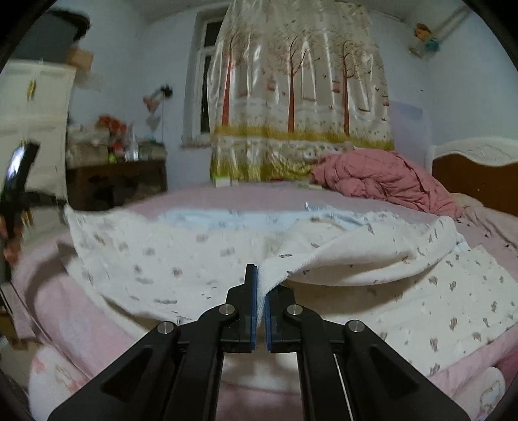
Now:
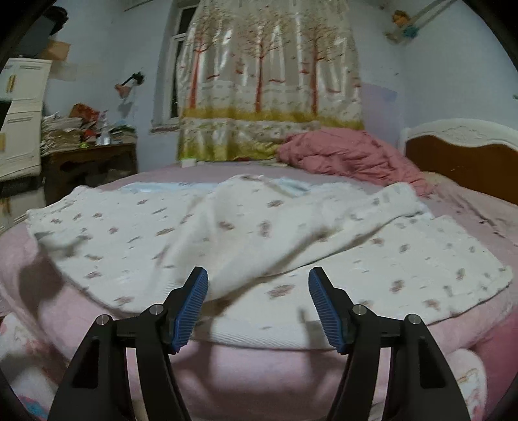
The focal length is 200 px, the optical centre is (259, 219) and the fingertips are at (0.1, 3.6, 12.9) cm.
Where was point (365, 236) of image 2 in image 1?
[423, 274]
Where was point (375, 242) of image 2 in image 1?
[431, 281]
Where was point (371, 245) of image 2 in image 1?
[429, 285]
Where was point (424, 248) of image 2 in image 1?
[467, 283]
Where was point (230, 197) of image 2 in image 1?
[303, 240]
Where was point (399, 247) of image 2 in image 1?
[449, 285]
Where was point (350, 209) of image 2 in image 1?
[410, 248]
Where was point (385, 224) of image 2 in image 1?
[437, 262]
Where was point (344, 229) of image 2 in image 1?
[408, 270]
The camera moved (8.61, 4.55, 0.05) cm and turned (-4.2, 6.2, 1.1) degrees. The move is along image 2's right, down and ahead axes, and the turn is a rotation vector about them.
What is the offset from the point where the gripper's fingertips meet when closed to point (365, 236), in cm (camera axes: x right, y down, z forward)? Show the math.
Same point in image 1: (423, 274)
Lens distortion: too large to triangulate
Depth ≈ 25.6 cm
Right of the camera ≈ 15.3 cm
Down from the camera ≈ 2.6 cm
Offset = (right, down, depth) − fingertips = (15.3, 2.6, 25.6) − (0.1, 3.6, 12.9) = (15.2, -1.0, 12.7) cm
Would the fingertips close on that exact spot? no
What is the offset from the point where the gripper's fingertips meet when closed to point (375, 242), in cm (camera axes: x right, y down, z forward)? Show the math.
Same point in image 1: (431, 281)
Lens distortion: too large to triangulate
Depth ≈ 24.9 cm
Right of the camera ≈ 16.5 cm
Down from the camera ≈ 3.4 cm
Offset = (right, down, depth) − fingertips = (16.5, 3.4, 24.9) − (0.1, 3.6, 12.9) = (16.4, -0.2, 12.0) cm
Would the fingertips close on that exact spot? no
